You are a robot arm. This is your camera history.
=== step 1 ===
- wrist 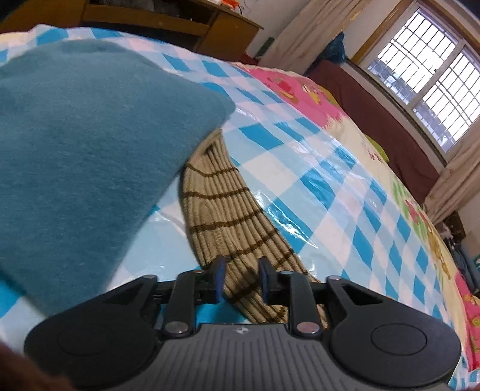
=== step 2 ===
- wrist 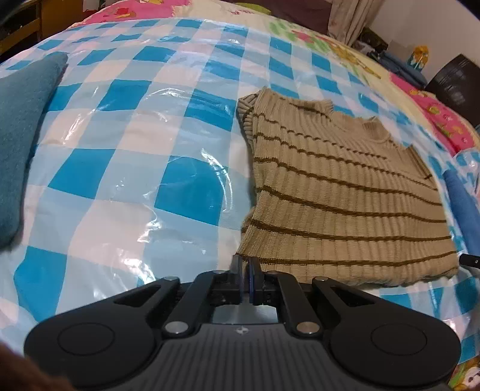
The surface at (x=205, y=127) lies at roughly 8.7 inches from the camera.
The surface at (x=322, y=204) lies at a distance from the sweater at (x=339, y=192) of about 1.0 inches.
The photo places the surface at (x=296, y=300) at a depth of 3.0 inches.
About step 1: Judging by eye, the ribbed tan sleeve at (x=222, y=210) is 7.6 inches from the camera.
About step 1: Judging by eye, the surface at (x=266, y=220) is 8.2 inches from the camera.
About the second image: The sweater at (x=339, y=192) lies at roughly 7.7 inches from the camera.
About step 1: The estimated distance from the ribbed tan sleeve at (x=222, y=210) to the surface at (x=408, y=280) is 16.3 inches.
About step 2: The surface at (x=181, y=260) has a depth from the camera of 5.9 inches.
